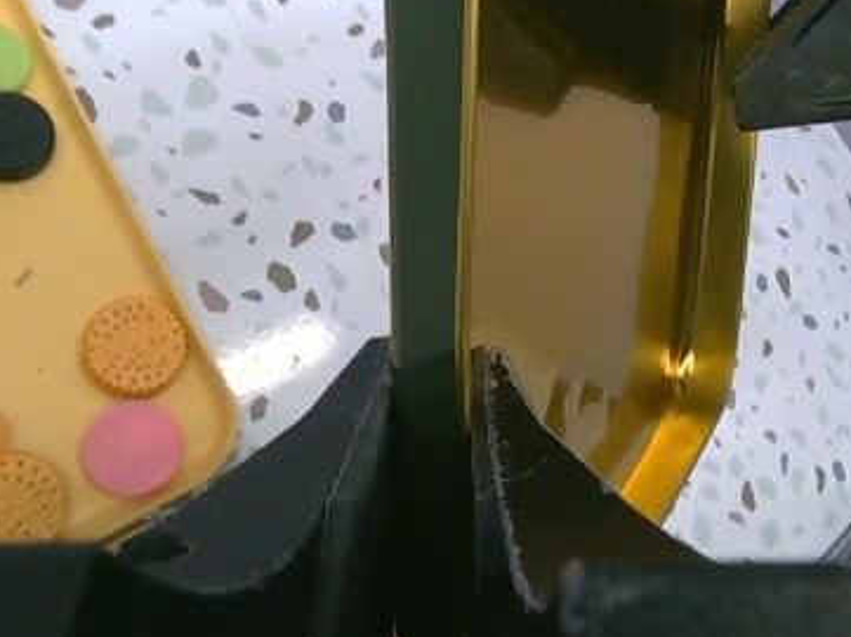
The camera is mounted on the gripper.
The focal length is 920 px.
Since the black cookie near (3, 133) won't move, the pink cookie near (133, 440) must go to the left in the image to meet it.
In this shot, the vertical image direction of the pink cookie near (133, 440) with respect to the black cookie near (3, 133) is down.
